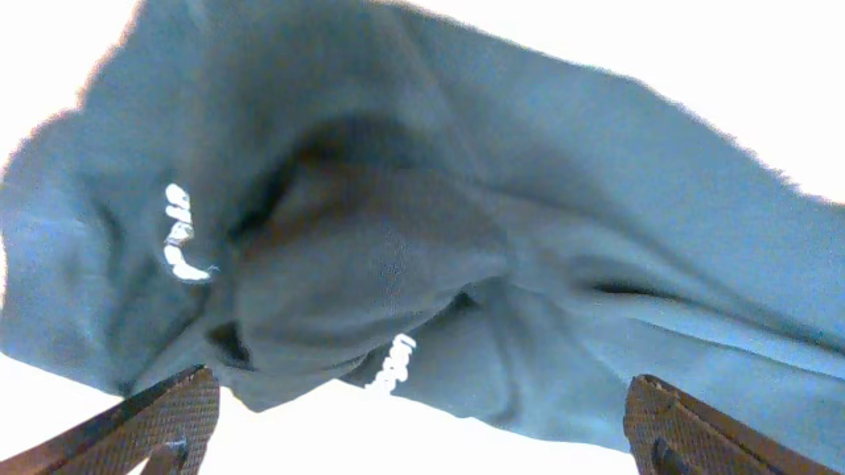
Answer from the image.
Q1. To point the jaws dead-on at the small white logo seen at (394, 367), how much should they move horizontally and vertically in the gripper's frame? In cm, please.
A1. left 1.5 cm and down 8.7 cm

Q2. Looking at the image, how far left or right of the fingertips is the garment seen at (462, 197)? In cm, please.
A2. right 1.8 cm

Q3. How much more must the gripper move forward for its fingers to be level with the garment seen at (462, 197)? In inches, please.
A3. 4.5 in

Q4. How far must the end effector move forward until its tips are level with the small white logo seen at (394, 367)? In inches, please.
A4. 4.0 in

